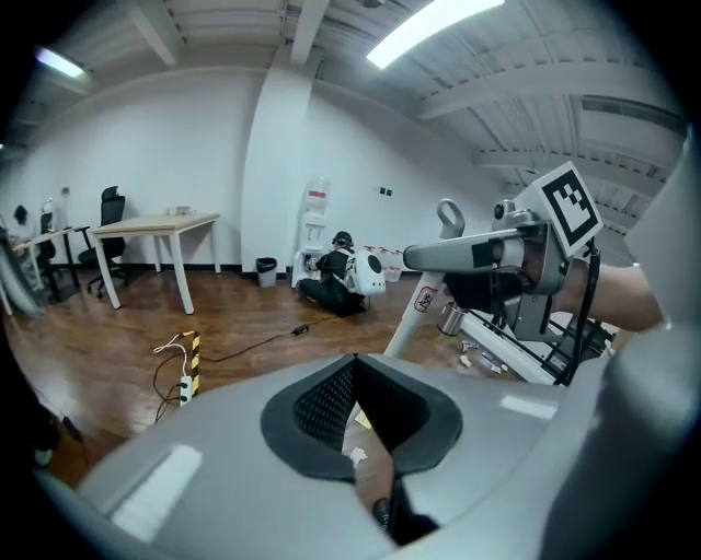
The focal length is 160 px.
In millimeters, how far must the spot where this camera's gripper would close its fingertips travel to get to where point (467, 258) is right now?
111

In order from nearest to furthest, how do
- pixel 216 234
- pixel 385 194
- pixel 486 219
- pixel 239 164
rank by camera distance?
pixel 239 164 → pixel 216 234 → pixel 385 194 → pixel 486 219

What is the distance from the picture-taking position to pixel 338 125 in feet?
5.52

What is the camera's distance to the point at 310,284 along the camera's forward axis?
153.3cm

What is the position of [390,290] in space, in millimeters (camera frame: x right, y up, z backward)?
(580, -225, -2373)

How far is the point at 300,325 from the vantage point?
1327 millimetres

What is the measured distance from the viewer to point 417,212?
268.1cm

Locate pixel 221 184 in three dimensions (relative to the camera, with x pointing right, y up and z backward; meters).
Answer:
(-1.498, 1.057, -1.482)

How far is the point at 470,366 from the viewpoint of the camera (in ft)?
3.70

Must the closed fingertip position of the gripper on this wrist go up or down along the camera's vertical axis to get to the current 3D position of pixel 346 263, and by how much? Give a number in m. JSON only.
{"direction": "up", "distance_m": 0.162}

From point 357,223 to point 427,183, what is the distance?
151.3cm

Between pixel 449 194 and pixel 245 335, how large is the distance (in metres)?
3.81

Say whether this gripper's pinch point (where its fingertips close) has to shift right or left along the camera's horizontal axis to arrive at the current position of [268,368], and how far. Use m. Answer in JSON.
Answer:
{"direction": "left", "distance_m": 0.518}

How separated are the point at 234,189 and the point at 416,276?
11.149ft

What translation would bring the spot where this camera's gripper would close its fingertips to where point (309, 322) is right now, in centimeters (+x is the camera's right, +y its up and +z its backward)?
(-37.1, -36.0, -128.3)

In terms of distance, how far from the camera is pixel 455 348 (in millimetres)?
1352

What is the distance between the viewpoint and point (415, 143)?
6.964ft

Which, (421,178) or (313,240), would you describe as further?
(421,178)

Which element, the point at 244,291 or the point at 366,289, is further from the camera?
the point at 244,291

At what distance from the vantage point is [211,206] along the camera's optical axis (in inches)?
60.23

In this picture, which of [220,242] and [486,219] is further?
[486,219]

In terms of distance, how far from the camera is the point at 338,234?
164.6cm

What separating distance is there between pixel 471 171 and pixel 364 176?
2641 mm

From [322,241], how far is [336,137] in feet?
4.55

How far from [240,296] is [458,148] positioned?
4272mm

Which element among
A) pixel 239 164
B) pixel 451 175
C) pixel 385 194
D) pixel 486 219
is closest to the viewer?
pixel 239 164

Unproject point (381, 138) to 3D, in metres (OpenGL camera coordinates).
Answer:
(0.439, 1.958, -1.939)
